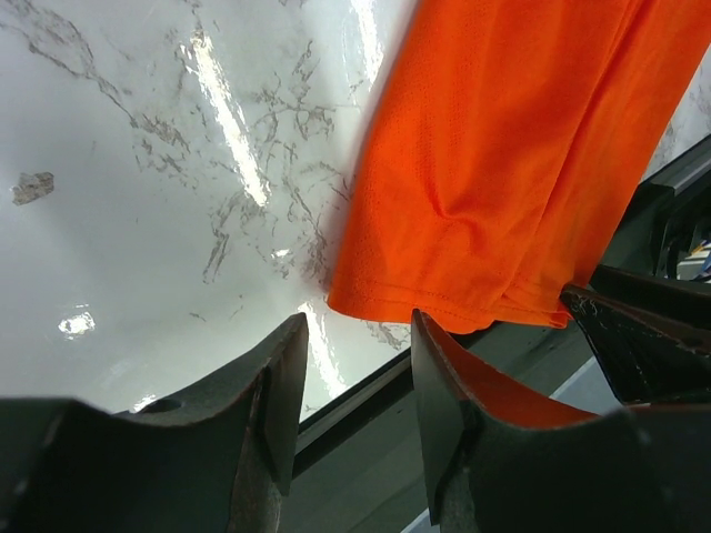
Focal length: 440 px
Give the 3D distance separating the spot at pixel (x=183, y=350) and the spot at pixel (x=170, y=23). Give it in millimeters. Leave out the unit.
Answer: 104
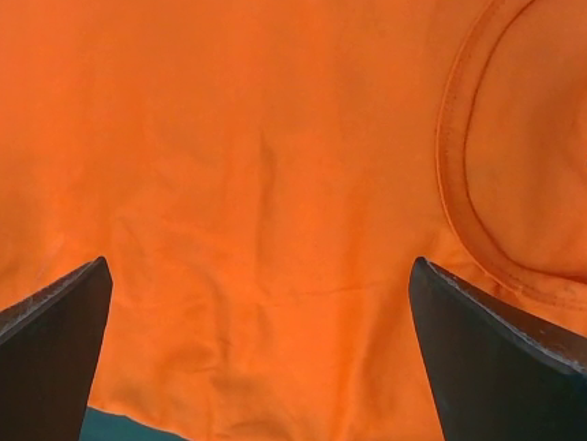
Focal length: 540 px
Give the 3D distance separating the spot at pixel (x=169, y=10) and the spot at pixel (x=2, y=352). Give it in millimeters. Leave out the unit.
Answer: 281
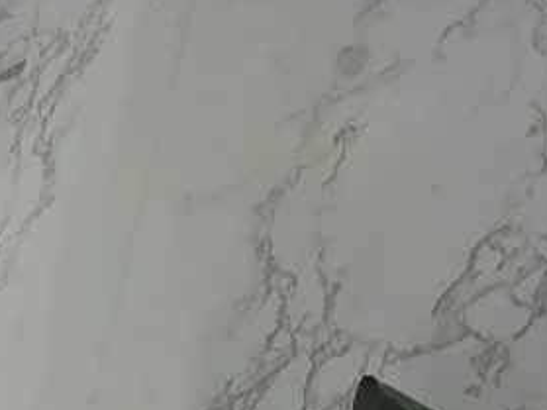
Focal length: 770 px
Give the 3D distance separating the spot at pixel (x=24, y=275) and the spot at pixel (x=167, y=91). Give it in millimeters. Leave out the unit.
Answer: 102
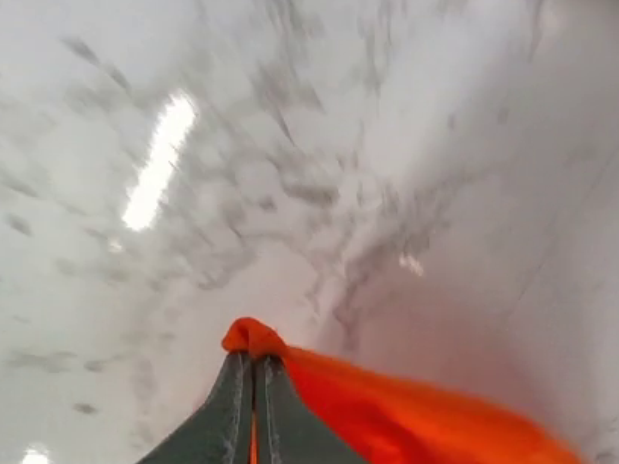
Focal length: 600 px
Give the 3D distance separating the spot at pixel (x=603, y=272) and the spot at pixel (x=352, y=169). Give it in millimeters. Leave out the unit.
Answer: 128
